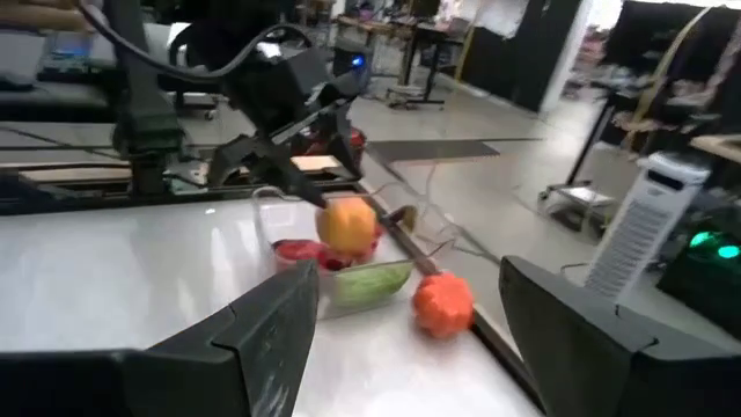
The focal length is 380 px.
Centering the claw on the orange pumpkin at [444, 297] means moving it 3.0 inches to the right and 8.2 inches down.
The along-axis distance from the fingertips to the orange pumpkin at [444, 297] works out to 11.9 inches.
